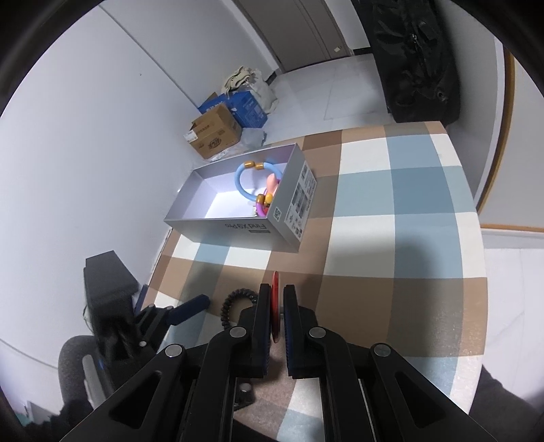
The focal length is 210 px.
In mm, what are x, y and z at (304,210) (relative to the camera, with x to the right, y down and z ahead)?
(27, -27, 219)

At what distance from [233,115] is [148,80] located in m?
0.609

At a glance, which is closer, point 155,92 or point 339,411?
point 339,411

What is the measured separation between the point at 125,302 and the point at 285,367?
0.445 ft

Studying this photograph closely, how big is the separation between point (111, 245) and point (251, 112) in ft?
3.762

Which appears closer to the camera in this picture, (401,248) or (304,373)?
(304,373)

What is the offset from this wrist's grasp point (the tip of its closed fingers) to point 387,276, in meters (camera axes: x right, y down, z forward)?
(0.089, -0.004, 0.025)

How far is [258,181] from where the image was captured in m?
0.278

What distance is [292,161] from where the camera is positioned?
0.194 meters

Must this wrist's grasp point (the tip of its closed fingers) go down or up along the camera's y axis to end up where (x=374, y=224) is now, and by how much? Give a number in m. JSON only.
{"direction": "up", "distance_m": 0.048}

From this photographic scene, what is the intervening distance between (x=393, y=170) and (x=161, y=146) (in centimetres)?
118.1

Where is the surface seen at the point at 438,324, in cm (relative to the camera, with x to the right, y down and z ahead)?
(12.0, 6.6, 11.3)

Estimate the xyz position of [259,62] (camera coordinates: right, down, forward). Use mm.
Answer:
(-198, -1888, 1688)

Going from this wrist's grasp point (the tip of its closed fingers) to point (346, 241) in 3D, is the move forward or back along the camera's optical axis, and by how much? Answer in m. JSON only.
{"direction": "forward", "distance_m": 0.061}

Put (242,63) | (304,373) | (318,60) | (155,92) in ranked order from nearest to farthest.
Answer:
(304,373), (155,92), (242,63), (318,60)

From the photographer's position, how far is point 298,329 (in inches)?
3.02

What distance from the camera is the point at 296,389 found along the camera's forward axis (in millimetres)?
139

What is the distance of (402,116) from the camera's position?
35.1cm

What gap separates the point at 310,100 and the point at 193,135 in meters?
0.846

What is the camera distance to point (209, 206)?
1.080 ft

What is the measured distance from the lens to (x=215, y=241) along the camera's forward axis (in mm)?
262

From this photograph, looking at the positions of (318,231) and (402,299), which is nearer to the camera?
(402,299)

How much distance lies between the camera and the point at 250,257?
23.7cm

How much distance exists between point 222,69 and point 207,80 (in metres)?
0.247

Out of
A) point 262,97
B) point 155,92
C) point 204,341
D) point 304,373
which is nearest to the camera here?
point 304,373

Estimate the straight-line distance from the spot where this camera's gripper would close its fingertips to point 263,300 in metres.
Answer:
0.035

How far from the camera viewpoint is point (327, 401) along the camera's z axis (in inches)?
1.76
